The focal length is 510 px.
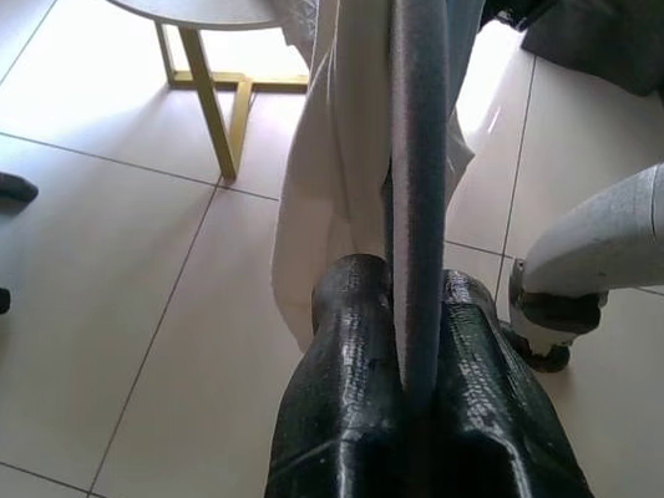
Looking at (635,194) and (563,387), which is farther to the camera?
(563,387)

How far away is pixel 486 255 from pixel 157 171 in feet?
2.199

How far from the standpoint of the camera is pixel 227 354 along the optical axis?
0.878 metres

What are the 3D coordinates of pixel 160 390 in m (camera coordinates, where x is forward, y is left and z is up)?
(0.867, 0.293, -0.241)

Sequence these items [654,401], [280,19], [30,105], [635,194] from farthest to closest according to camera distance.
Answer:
[30,105] > [654,401] > [280,19] > [635,194]

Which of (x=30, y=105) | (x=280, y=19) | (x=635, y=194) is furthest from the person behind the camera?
(x=30, y=105)

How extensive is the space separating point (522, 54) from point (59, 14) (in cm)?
108.5

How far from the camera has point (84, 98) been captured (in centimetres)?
105.9

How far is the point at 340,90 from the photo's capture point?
105mm

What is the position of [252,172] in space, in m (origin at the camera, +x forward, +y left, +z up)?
(0.979, 0.155, 0.151)

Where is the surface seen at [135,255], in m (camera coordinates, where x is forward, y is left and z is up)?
(0.939, 0.365, -0.012)

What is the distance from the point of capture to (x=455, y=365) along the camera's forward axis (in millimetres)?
61

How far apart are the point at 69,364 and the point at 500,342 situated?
3.199 feet

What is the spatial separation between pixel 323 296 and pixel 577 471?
4.3 cm

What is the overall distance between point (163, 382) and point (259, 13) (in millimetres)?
630

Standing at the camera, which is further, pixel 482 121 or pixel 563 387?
pixel 482 121

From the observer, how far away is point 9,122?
1.055 metres

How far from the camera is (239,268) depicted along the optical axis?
3.023 feet

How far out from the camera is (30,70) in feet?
3.595

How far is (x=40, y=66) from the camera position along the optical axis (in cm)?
109.8

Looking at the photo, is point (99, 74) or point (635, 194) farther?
point (99, 74)

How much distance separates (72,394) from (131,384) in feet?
0.340

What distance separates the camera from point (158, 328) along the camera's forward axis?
897 mm
